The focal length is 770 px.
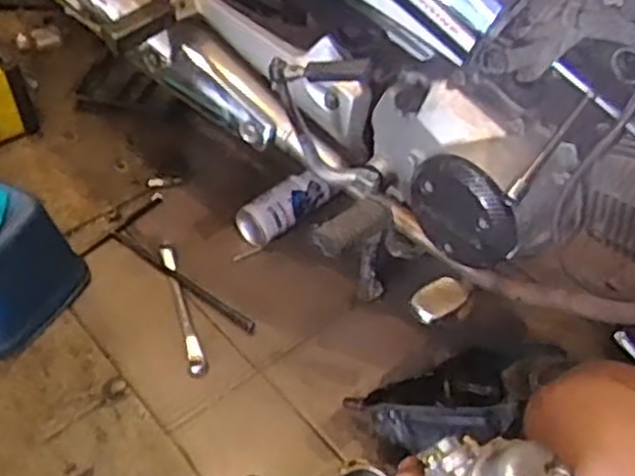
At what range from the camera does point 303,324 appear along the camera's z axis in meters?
1.098

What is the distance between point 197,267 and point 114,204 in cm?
23.4

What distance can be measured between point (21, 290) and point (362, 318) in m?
0.483

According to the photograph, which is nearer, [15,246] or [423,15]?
[423,15]

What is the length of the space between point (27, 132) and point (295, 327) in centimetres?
71.7

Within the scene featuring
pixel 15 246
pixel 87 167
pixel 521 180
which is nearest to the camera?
pixel 521 180

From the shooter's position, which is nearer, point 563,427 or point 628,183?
point 563,427

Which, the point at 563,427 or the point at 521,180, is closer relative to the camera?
the point at 563,427

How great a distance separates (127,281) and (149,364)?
6.63 inches

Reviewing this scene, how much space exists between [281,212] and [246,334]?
0.214 meters

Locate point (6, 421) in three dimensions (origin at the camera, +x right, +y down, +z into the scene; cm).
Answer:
(-40.9, 24.1, 99.6)

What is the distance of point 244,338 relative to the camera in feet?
3.542

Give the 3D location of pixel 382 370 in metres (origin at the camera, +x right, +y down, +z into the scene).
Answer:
(0.088, 0.180, 1.039)

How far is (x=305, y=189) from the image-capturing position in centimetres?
121.4

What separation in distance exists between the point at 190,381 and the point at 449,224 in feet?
1.483

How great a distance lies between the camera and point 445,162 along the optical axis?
29.43 inches

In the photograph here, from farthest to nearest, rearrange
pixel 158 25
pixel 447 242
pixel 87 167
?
pixel 87 167
pixel 158 25
pixel 447 242

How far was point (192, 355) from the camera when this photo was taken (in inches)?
41.27

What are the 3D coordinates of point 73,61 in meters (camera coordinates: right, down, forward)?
(-0.513, -0.371, 1.593)

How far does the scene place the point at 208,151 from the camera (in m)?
1.391

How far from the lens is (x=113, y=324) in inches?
43.34

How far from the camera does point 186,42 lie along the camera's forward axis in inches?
39.65

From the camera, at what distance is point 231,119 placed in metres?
1.000
